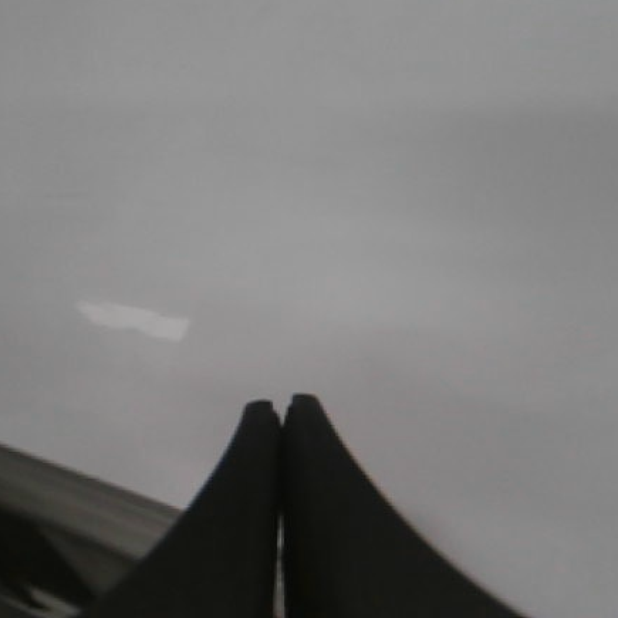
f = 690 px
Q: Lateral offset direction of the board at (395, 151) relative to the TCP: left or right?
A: right
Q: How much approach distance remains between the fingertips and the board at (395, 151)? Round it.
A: 9 cm
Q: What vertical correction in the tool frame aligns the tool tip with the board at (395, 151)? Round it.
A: up 3 cm
